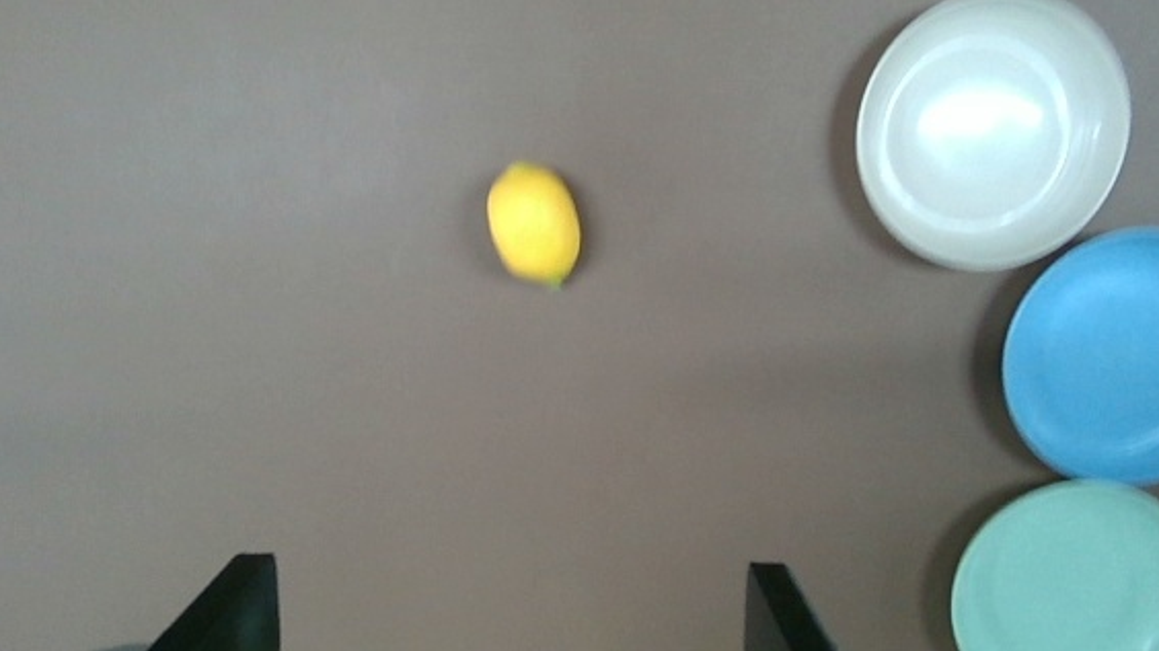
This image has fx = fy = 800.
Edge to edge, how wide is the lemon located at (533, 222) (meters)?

Probably around 0.063 m.

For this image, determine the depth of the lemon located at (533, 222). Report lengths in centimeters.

Close to 55.6 cm.

